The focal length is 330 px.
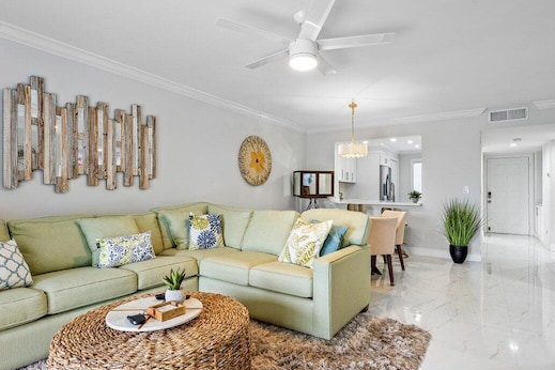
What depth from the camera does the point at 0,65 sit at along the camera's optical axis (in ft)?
9.23

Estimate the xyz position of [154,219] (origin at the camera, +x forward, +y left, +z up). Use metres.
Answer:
(3.54, 1.30, -0.37)

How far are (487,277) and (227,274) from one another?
3437 mm

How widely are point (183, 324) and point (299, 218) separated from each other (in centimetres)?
172

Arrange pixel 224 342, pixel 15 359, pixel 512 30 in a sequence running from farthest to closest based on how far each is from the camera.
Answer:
1. pixel 512 30
2. pixel 15 359
3. pixel 224 342

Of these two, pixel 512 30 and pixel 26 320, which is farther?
pixel 512 30

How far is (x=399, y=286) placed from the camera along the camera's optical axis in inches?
150

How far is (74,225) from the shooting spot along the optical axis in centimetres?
294

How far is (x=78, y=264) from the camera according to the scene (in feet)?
9.27

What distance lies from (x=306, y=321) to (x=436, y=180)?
157 inches

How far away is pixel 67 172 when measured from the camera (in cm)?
317

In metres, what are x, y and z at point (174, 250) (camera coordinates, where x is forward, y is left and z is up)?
(3.51, 1.08, -0.70)

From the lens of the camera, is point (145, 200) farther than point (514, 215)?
No

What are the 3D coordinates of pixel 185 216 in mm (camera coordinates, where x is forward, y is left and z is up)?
(3718, 1019, -355)

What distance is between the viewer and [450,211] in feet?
16.8

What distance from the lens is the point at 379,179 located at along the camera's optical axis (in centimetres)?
820

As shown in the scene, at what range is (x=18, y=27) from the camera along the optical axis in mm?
2805

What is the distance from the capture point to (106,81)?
3513mm

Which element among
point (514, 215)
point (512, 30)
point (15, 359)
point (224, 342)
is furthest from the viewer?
point (514, 215)

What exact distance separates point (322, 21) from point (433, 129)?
4.05m

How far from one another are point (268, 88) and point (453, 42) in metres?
2.19

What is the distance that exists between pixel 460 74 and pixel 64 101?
405 cm

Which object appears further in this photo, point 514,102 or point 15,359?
point 514,102
